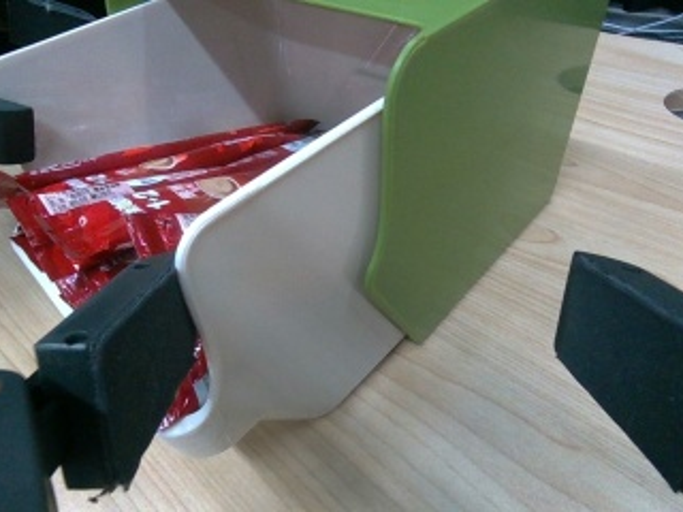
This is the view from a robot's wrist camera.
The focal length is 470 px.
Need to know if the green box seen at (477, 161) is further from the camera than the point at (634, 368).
Yep.
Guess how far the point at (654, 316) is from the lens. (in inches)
2.9
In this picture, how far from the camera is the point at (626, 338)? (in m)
0.080
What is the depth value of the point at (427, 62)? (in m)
0.106
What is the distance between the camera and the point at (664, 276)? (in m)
0.210
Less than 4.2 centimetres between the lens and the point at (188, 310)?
Nope.
